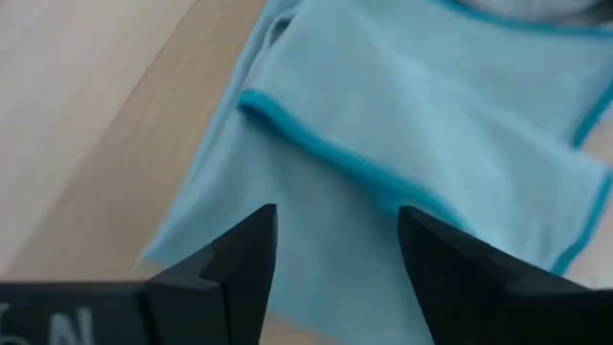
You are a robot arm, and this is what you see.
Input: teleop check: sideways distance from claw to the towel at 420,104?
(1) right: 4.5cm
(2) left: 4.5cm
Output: (1)
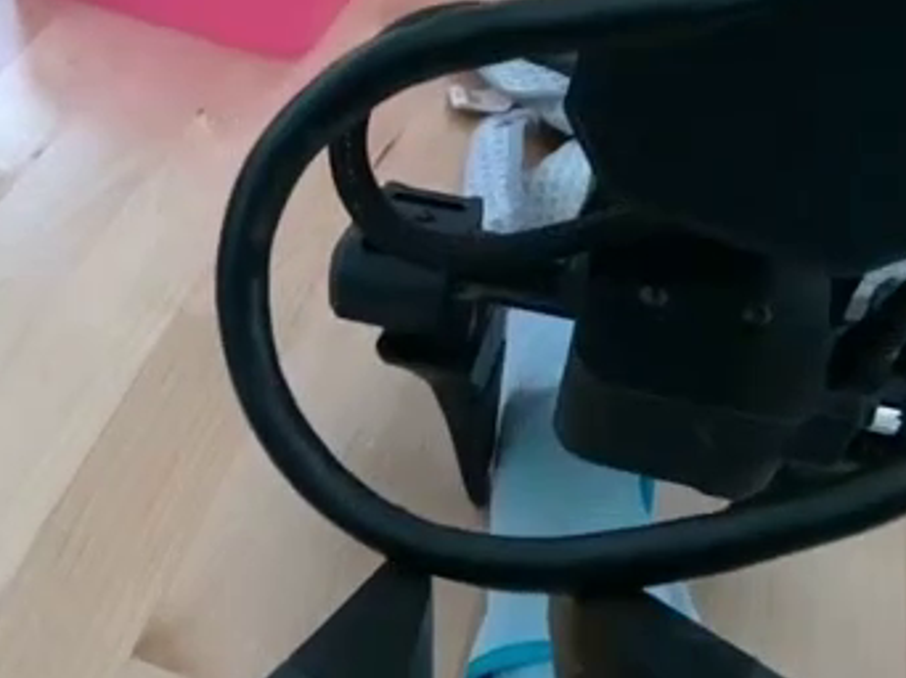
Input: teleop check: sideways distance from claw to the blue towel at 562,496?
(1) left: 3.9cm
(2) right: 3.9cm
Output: (2)
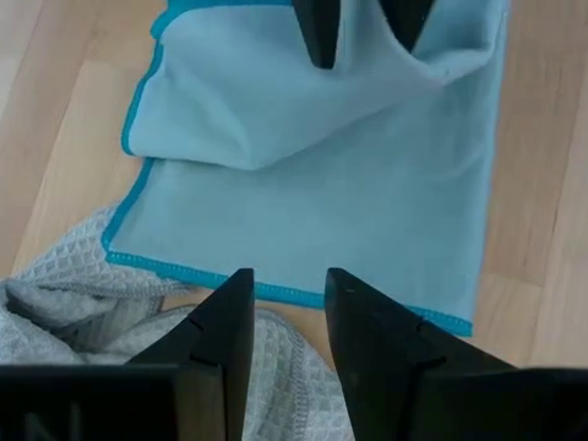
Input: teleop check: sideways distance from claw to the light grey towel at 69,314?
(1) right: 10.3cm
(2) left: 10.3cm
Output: (2)
